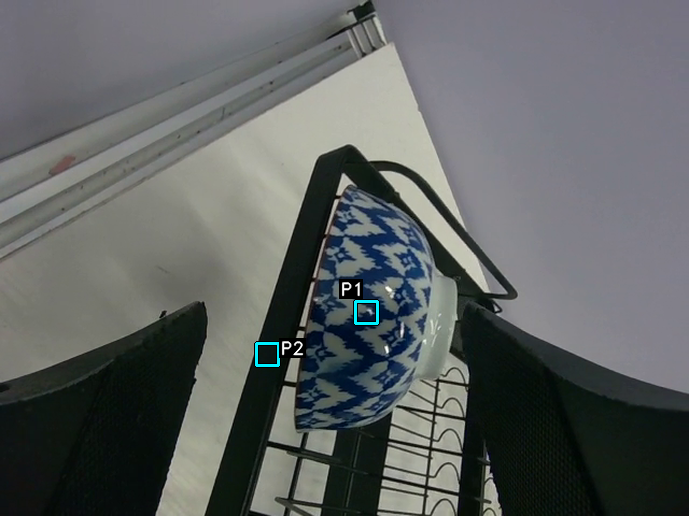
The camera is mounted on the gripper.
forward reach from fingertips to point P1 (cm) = 0.5
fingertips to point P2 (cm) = 3.2
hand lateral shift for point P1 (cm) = right by 1.4
